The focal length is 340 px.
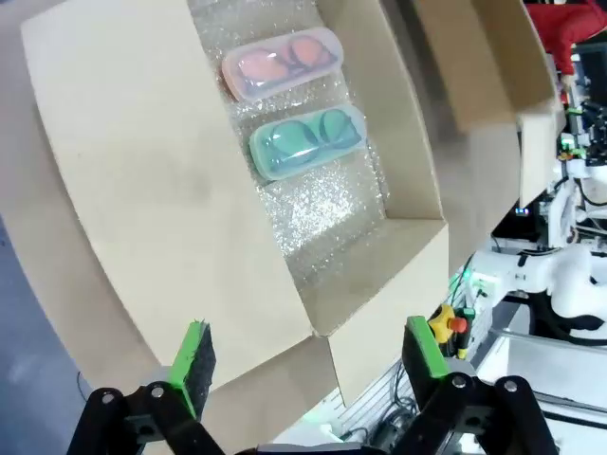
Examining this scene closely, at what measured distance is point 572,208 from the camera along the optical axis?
214.8 centimetres

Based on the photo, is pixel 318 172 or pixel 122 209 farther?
pixel 318 172

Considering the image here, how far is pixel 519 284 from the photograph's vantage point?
2.965 ft

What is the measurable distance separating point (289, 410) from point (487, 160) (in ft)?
2.350

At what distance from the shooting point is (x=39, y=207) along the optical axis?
0.776 ft

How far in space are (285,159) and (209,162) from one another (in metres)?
0.128

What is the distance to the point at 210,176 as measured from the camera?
24.5 cm

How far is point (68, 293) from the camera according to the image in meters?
0.256

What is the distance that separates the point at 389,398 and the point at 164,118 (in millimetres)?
828

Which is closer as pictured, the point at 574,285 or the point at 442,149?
the point at 442,149

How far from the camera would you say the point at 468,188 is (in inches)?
26.86

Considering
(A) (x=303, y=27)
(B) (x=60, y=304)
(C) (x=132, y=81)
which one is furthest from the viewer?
(A) (x=303, y=27)

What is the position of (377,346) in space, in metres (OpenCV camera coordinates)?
(0.082, 0.126, 0.361)

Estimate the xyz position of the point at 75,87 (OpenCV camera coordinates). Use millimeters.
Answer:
(-162, -103, 191)

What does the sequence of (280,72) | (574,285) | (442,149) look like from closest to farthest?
(280,72)
(442,149)
(574,285)

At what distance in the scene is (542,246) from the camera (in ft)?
5.893

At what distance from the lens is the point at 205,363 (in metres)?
0.120

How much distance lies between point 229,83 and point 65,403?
119.8cm

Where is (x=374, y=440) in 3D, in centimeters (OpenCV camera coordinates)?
(17.8, 52.2, 74.4)

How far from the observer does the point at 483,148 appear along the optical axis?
28.88 inches

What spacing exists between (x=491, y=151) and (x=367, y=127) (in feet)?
1.656

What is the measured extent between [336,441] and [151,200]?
622 mm
